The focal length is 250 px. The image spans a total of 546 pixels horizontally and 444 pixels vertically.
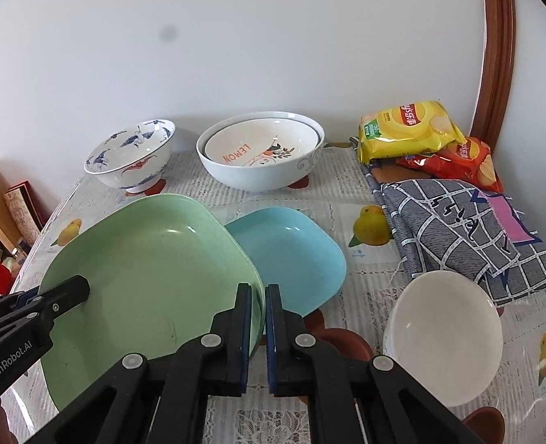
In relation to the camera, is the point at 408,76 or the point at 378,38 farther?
the point at 408,76

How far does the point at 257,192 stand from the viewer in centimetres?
37.4

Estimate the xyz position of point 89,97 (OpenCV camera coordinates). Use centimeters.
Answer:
(-39.7, -27.9, 39.5)

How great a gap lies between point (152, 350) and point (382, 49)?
54.7cm

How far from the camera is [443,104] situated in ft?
1.386

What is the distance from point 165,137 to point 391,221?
41.5cm

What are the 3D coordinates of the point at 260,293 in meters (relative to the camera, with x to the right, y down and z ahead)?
(-0.006, 0.033, 0.114)

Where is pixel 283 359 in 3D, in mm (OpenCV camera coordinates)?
(4, 43, 70)

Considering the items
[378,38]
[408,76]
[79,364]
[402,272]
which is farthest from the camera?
[408,76]

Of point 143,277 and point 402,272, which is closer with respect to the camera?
point 143,277

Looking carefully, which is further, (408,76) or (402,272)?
(408,76)

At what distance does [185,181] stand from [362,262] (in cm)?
30.8

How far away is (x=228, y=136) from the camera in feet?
1.385

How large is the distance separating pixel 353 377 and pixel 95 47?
2.015 ft

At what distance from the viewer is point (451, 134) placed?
29.7 cm

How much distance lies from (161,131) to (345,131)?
36.8 cm

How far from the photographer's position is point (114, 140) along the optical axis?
0.415 meters

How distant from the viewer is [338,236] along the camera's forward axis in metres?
0.305

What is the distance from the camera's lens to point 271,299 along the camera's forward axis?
10.1cm

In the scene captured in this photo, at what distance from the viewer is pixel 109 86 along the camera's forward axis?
388 mm

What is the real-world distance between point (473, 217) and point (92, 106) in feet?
2.407

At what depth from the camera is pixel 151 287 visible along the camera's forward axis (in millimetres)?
148

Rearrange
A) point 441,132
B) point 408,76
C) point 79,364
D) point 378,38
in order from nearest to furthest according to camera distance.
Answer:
point 79,364, point 441,132, point 378,38, point 408,76
